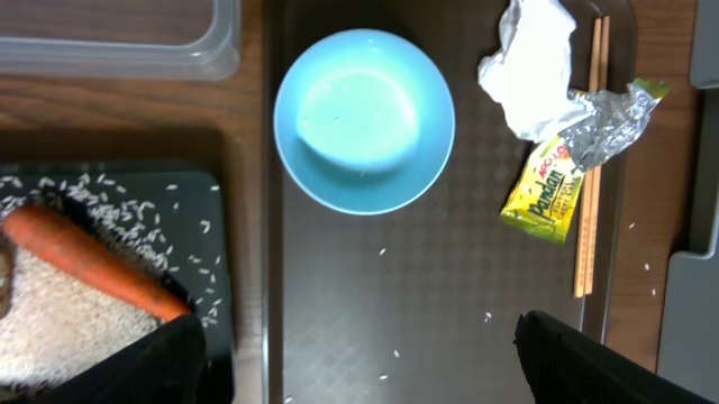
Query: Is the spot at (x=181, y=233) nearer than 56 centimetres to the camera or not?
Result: Yes
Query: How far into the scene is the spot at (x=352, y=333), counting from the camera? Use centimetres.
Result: Roughly 30.4 centimetres
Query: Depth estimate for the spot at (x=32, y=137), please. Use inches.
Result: Roughly 10.0 inches
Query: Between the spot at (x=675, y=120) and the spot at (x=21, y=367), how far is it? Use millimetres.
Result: Roughly 576 millimetres
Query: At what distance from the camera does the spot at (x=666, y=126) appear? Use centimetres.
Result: Roughly 33.0 centimetres
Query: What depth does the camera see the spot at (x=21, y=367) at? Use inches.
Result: Roughly 10.5 inches
